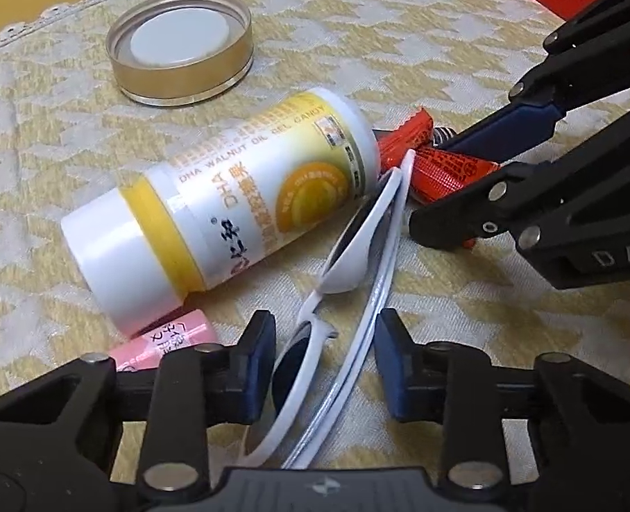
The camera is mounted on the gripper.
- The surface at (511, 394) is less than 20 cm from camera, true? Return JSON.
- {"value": true}
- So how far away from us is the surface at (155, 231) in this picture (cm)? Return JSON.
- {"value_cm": 14.6}
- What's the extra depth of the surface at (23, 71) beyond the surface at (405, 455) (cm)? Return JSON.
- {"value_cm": 10.8}
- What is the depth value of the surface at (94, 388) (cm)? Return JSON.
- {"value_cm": 8.5}
